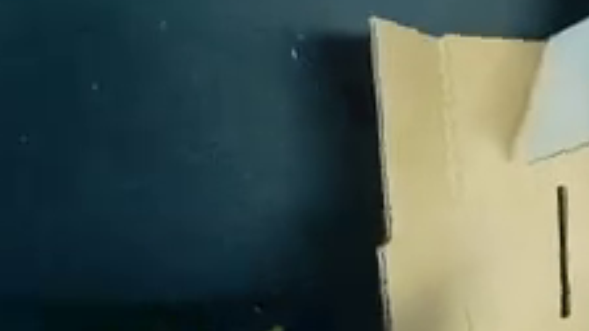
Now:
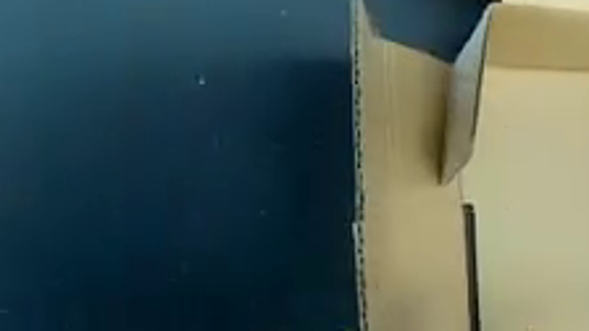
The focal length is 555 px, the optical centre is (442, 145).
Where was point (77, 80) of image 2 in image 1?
[98, 52]
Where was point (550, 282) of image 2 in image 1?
out of view
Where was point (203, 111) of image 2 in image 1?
[286, 93]
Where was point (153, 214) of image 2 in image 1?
[229, 233]
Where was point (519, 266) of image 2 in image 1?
out of view
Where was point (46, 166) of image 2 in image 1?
[57, 183]
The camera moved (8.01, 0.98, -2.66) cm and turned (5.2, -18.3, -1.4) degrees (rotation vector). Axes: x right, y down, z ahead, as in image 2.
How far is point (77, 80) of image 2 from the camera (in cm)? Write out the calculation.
Same point in image 1: (98, 52)
Lens distortion: too large to triangulate
Depth ≈ 15.2 cm
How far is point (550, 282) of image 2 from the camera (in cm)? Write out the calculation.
Same point in image 1: out of view, so can't triangulate
Depth ≈ 18.7 cm
